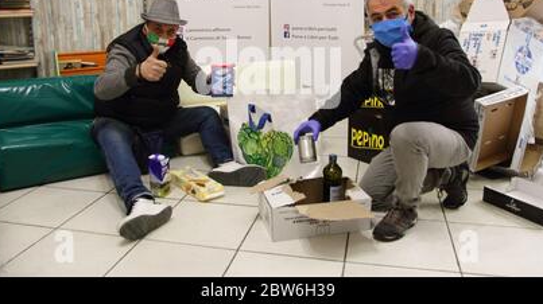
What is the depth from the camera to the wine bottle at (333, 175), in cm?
202.5
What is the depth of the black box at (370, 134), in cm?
288.5
